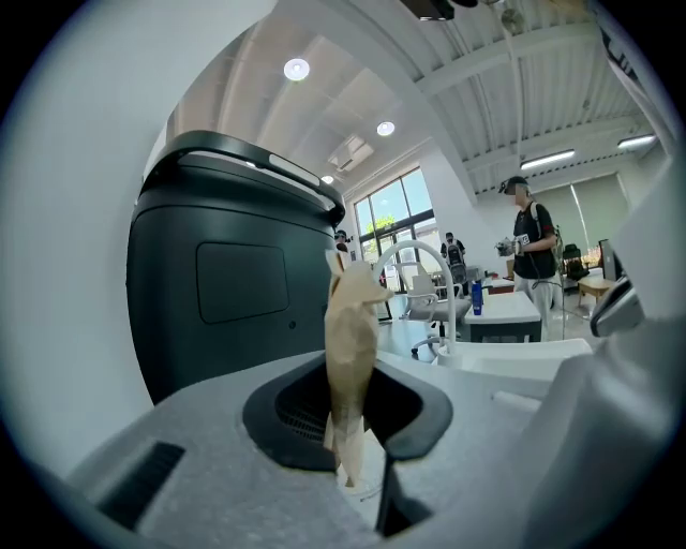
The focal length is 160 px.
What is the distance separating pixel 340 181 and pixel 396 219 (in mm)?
2747

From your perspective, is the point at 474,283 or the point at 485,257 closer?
the point at 474,283

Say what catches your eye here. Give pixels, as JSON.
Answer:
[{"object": "toothbrush", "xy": [348, 343]}]

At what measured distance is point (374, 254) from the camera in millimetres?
6296

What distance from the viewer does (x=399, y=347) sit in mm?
1730

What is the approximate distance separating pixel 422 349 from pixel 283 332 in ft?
5.243

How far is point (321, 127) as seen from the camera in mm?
3760

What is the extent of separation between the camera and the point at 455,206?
3.859 meters

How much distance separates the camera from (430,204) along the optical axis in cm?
455.5

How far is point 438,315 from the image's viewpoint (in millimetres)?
1144

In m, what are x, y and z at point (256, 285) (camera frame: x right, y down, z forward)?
(-0.150, 0.024, 0.261)

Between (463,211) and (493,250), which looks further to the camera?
(463,211)

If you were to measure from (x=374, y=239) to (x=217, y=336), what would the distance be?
6329mm

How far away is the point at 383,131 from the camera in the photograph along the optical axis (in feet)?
12.045

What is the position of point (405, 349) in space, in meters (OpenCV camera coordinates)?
(0.697, 0.869, 1.656)

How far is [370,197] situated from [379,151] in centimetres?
181.3

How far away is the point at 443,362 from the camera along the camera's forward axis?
0.290 m
